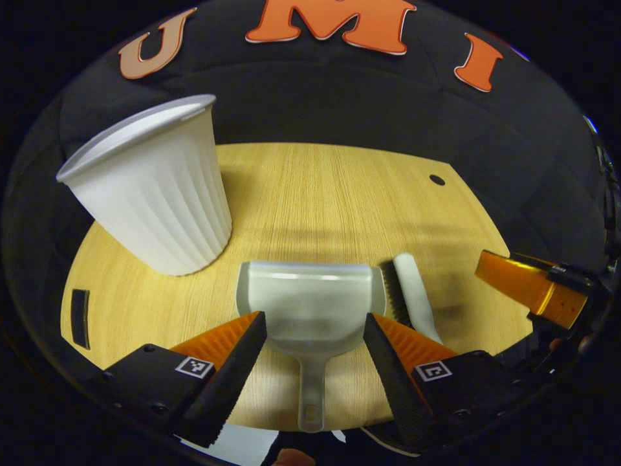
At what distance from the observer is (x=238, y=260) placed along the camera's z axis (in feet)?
0.91

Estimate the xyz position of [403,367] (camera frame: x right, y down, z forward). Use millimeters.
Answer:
(47, 77, 74)

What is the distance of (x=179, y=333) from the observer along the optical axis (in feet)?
0.66

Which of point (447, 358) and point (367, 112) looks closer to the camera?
point (447, 358)

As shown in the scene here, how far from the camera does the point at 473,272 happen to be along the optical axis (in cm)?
27.0

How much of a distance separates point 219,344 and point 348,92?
1.585 feet

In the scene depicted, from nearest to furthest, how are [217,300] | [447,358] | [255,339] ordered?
[447,358] → [255,339] → [217,300]

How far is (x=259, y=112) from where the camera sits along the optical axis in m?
0.38

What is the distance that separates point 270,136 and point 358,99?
231 millimetres

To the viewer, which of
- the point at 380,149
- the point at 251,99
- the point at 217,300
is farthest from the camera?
the point at 380,149

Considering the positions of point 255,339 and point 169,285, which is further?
point 169,285

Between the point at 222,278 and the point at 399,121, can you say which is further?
the point at 399,121

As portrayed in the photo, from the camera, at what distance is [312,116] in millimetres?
392

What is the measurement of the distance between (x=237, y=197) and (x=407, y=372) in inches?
14.55

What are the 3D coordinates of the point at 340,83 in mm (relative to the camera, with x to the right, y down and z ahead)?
(59, -343, 304)

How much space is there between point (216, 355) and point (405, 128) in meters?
0.55

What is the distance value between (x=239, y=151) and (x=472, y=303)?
602mm

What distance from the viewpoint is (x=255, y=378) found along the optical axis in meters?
0.18

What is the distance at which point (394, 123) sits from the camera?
38.5cm

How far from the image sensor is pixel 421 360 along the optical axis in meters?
0.08

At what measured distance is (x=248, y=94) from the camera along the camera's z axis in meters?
0.32

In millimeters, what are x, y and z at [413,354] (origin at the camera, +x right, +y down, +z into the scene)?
(56, 76, 84)

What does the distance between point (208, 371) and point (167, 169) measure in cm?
16.5
